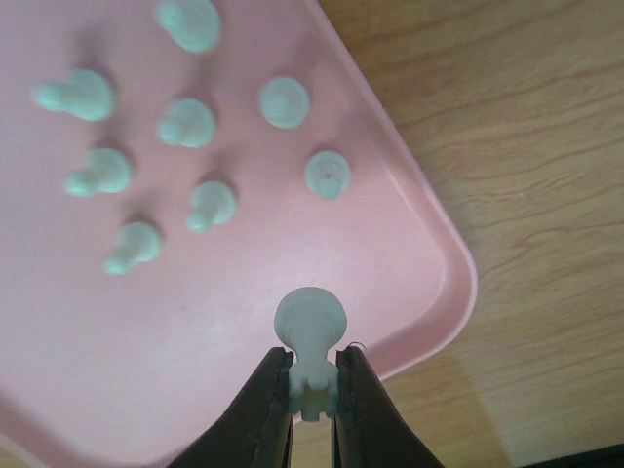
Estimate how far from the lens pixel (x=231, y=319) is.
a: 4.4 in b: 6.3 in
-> b: 6.3 in
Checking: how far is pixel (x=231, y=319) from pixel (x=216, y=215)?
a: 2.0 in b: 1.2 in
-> a: 2.0 in
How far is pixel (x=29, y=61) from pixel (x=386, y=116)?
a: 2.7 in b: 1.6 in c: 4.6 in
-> c: 4.6 in
